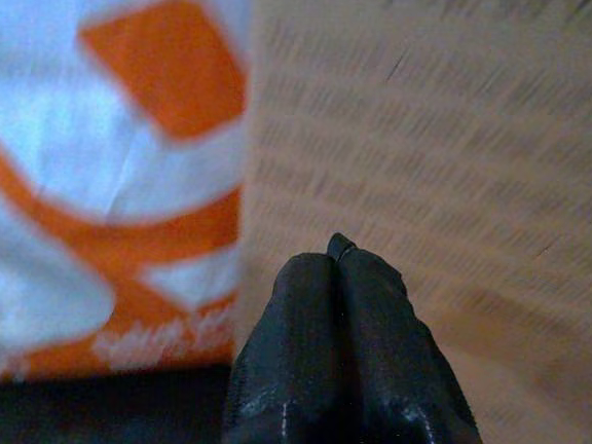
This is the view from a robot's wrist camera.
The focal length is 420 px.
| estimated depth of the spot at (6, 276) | 23.4 cm |
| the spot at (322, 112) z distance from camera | 13.1 cm |
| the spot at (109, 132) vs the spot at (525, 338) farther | the spot at (109, 132) |
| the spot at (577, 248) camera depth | 13.0 cm |
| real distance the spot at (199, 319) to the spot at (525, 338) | 18.7 cm |
